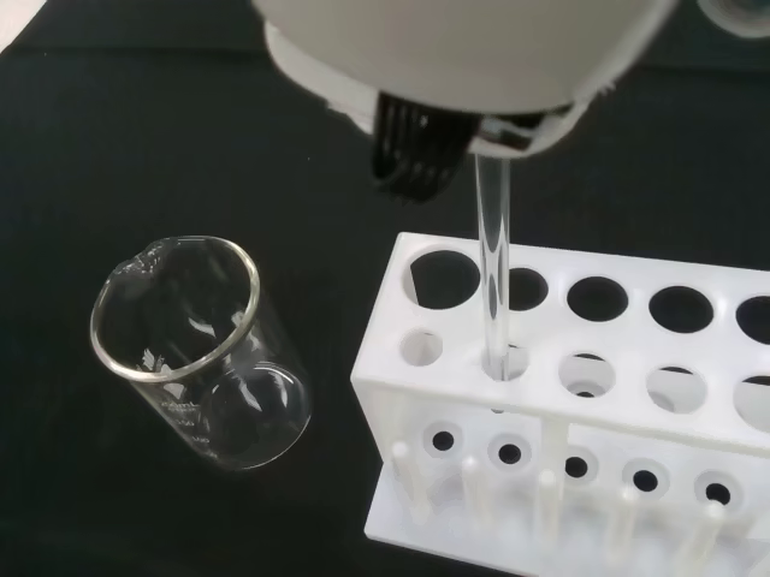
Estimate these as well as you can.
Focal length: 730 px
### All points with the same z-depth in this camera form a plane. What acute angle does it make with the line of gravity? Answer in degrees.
53

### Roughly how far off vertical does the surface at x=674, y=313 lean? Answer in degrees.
85

